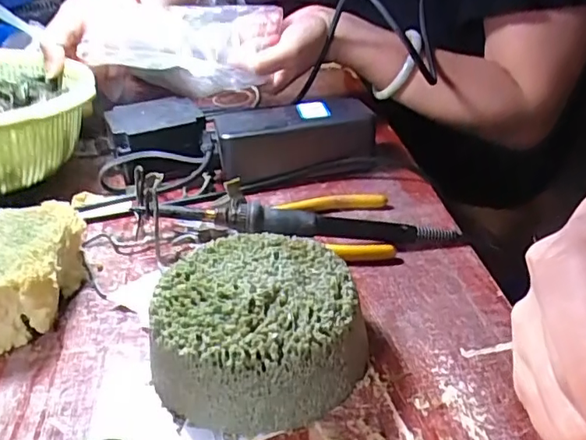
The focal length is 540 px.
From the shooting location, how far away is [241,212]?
1.179 feet

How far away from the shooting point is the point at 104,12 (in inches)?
19.00

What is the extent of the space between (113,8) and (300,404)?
1.322 ft

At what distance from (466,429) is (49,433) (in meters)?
0.191

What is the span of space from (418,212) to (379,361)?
15.6 centimetres

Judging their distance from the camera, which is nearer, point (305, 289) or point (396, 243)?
point (305, 289)

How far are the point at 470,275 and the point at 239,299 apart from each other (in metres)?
0.160

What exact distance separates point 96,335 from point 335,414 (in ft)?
0.476

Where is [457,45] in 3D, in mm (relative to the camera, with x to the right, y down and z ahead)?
(154, -163, 507)

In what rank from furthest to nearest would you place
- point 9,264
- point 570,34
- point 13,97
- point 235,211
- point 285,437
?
point 570,34
point 13,97
point 235,211
point 9,264
point 285,437

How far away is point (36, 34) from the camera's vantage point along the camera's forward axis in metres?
0.557

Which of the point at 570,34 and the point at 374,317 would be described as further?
the point at 570,34

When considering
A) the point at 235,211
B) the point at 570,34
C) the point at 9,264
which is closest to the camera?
the point at 9,264

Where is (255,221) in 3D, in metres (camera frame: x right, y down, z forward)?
(-0.025, 0.001, 0.359)

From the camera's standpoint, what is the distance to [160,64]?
47.7cm

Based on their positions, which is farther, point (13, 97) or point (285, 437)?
point (13, 97)

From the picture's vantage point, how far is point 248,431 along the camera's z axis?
244 mm

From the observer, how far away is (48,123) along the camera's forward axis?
40.3cm

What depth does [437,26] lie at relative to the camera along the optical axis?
51.4 cm

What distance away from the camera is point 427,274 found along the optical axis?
13.45 inches

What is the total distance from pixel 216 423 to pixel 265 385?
3.2 cm

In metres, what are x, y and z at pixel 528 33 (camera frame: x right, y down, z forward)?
(0.208, -0.165, 0.477)

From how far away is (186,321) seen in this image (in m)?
0.249
